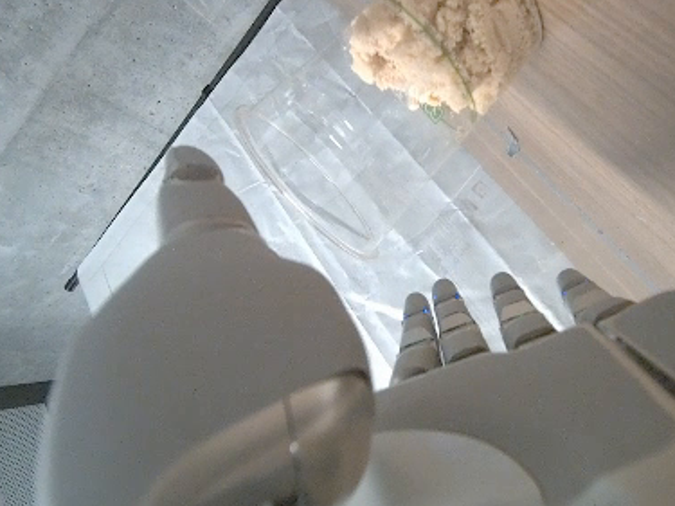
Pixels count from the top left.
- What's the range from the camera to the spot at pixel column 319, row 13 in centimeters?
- 86.7 centimeters
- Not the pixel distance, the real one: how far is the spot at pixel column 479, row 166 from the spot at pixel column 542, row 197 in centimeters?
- 24.6 centimeters
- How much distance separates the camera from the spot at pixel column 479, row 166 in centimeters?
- 63.6 centimeters
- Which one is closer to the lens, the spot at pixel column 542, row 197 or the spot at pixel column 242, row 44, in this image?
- the spot at pixel column 542, row 197
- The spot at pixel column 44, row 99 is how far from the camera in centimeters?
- 95.2 centimeters
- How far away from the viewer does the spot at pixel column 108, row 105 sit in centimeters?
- 102.4 centimeters
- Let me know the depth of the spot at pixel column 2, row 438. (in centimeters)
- 143.2 centimeters
